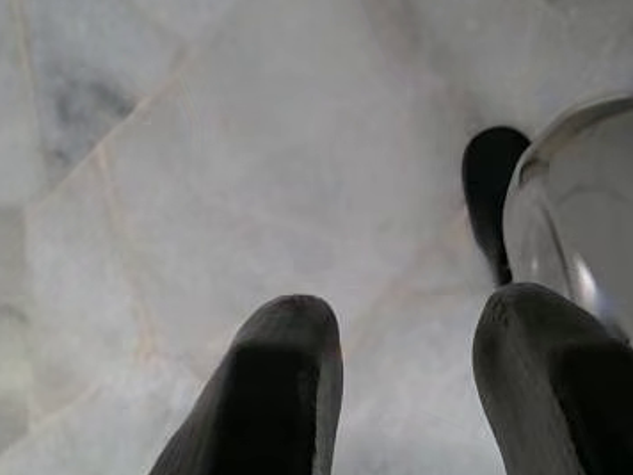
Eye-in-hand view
**How far off is the spot at pixel (x=436, y=383) from whoever took this picture, in cm? Roughly is fine. Reply in plain English.**
That's 66 cm.

**How far away from the viewer does the floor seen at (x=50, y=107) sit, in cm? Roughly is fine. Reply in plain English.**
It's roughly 71 cm from the lens.

**What's the camera depth reading for the spot at pixel (x=521, y=86), in cm? Roughly is fine. Reply in plain English.**
63 cm from the camera.

